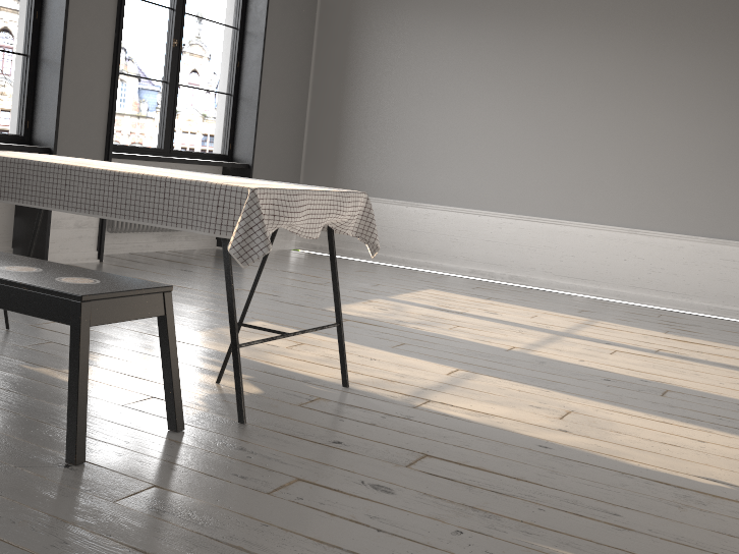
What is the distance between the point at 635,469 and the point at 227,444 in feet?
4.32

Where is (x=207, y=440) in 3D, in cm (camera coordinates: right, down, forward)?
(-50, 50, 281)

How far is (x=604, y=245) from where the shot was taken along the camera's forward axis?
24.6ft

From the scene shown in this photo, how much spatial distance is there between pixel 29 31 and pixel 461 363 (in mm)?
3735

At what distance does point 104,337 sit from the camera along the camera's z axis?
406 centimetres

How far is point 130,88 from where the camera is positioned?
49.6m

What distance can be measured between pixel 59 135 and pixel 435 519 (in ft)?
14.9

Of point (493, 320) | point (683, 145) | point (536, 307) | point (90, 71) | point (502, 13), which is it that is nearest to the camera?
point (493, 320)

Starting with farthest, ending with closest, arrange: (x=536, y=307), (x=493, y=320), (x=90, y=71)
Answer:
(x=536, y=307) → (x=90, y=71) → (x=493, y=320)

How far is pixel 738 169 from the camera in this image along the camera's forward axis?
6975 mm

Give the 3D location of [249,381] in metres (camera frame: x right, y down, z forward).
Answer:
(-0.47, 0.41, 3.58)

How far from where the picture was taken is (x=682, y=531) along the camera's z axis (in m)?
2.50

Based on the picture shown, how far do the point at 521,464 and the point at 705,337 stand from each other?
11.5ft

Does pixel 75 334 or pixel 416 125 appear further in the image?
pixel 416 125

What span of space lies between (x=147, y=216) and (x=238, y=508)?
1197 mm

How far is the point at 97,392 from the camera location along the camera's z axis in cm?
320

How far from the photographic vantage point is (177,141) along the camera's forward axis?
5387cm

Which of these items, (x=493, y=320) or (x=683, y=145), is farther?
(x=683, y=145)

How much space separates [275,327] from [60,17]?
2746 mm

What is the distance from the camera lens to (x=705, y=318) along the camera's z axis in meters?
6.92

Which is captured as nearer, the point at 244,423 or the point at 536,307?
the point at 244,423

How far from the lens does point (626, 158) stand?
735cm

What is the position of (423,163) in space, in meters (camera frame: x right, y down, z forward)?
(0.50, -1.04, 8.19)
